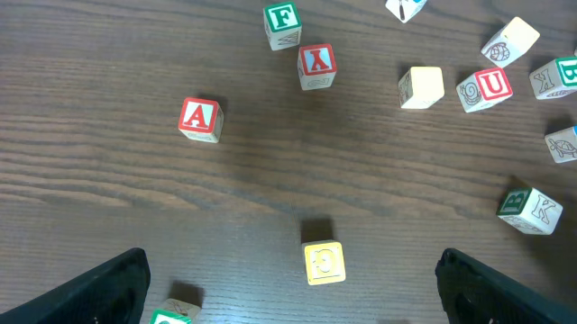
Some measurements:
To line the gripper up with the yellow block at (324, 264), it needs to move 2.7 cm to the right.
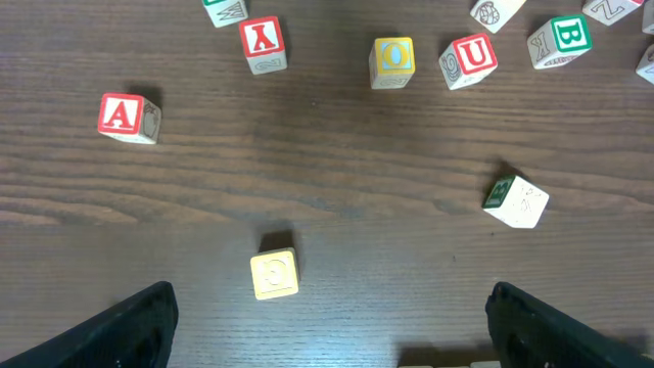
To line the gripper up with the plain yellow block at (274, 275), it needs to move 3.9 cm to the left.
